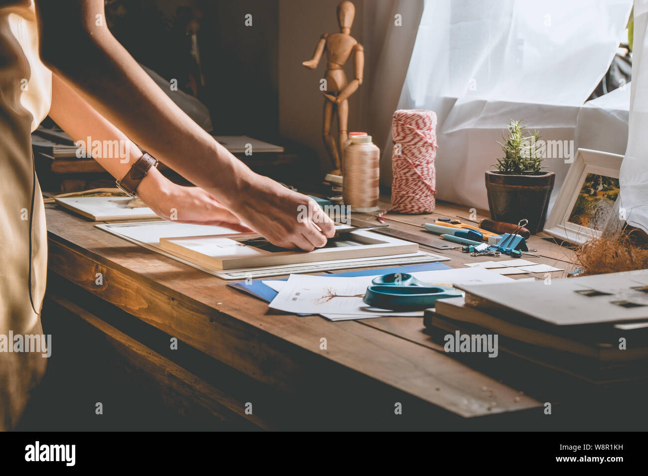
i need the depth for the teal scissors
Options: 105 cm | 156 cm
105 cm
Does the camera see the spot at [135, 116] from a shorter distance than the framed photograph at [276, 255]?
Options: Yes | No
Yes
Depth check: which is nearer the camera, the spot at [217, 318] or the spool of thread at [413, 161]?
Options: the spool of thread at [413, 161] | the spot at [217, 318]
the spot at [217, 318]
